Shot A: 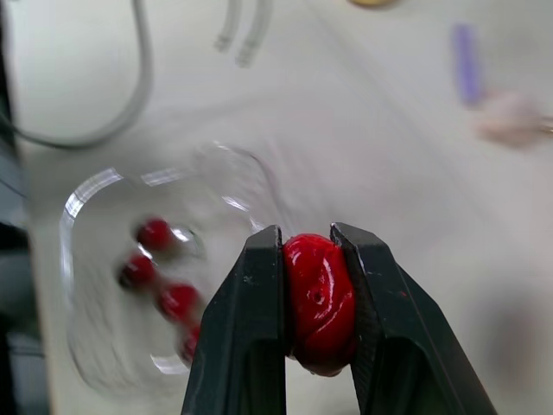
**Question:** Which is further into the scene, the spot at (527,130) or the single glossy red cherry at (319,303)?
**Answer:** The spot at (527,130).

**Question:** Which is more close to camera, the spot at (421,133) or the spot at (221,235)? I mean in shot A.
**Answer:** The spot at (221,235).

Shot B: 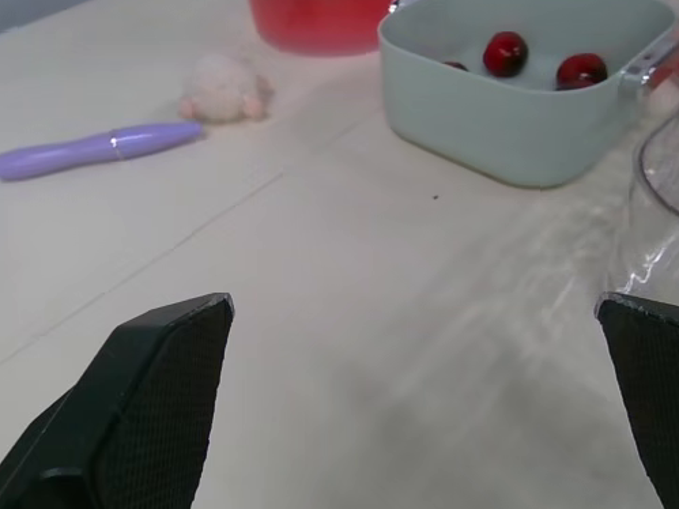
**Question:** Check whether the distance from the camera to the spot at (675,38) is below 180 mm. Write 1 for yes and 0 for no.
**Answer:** 0

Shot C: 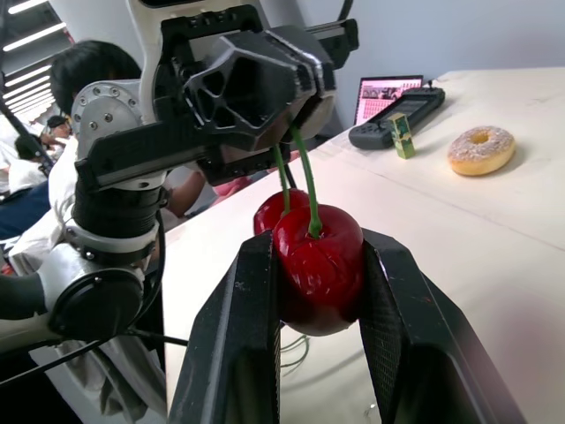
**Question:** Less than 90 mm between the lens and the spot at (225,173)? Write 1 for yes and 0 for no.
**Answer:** 0

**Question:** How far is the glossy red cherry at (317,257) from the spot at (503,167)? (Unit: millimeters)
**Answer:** About 450 mm.

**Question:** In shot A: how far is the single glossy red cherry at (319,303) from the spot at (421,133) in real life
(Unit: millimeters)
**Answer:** About 334 mm.

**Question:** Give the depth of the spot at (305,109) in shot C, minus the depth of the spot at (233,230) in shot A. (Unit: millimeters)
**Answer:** -222 mm.

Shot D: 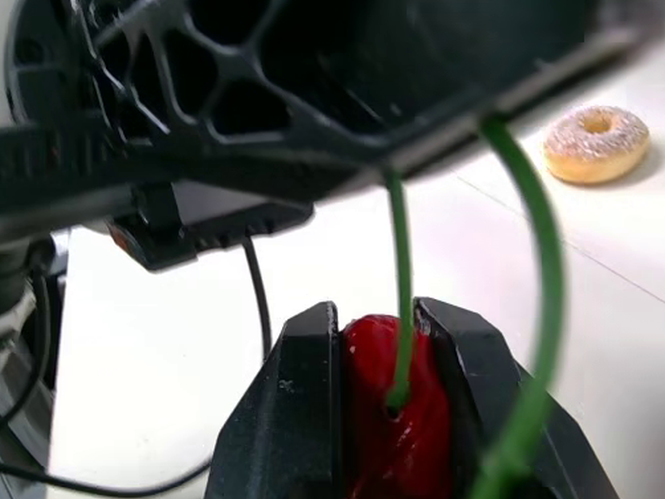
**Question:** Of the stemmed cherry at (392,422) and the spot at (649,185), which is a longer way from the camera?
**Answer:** The spot at (649,185).

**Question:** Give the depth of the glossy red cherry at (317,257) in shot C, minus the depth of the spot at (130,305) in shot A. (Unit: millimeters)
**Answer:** -199 mm.

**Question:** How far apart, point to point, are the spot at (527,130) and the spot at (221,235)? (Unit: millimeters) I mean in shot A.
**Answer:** About 323 mm.

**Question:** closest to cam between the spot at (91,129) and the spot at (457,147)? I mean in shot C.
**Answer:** The spot at (91,129).

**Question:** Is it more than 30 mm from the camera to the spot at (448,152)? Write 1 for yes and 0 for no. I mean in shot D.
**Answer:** 1

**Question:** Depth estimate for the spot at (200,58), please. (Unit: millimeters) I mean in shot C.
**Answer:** About 135 mm.

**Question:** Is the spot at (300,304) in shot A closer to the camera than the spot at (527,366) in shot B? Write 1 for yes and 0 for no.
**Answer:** 1

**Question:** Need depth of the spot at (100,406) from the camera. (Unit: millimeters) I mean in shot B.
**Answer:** About 62 mm.

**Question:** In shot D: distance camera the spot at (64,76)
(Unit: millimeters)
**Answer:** About 85 mm.

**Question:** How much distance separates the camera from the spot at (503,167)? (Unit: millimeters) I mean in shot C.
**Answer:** About 430 mm.

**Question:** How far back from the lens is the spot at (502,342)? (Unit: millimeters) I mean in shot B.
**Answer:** About 225 mm.

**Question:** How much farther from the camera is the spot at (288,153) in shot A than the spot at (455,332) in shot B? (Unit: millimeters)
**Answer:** 114 mm.

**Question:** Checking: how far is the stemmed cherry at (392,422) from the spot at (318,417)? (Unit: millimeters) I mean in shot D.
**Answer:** About 13 mm.

